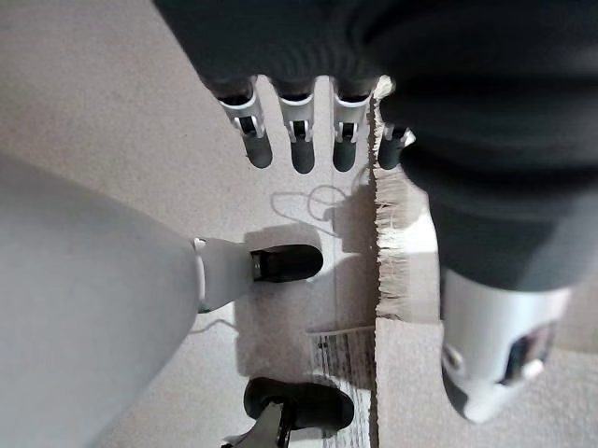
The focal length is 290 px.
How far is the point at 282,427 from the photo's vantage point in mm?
426

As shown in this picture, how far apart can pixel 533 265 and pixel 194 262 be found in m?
0.233

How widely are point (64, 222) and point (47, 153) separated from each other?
25.23 inches

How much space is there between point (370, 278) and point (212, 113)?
17.92 inches

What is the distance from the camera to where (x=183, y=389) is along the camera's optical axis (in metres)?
0.585

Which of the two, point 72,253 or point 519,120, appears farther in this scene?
point 72,253

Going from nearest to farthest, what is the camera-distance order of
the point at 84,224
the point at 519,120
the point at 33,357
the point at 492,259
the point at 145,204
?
the point at 519,120 → the point at 492,259 → the point at 33,357 → the point at 84,224 → the point at 145,204

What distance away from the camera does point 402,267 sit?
0.349 m

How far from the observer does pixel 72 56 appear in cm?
60.1

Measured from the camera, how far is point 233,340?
582mm

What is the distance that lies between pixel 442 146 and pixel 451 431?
1.046 feet

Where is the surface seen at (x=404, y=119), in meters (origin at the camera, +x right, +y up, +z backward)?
(0.023, 0.029, -0.069)

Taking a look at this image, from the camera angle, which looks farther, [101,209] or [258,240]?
[258,240]

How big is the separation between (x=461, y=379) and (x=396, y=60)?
4.17 inches

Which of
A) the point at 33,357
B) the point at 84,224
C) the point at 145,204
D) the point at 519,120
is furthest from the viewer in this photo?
the point at 145,204

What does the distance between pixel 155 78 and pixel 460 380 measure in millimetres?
715

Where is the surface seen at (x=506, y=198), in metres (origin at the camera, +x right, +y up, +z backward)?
(0.041, 0.009, -0.060)

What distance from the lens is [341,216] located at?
0.579 metres

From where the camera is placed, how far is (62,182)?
0.458 feet

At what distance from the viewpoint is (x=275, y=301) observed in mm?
581

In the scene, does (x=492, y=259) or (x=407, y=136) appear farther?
(x=407, y=136)

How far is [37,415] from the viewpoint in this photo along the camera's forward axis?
0.321 feet

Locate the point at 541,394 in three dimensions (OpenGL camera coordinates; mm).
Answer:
(197, -129, -244)
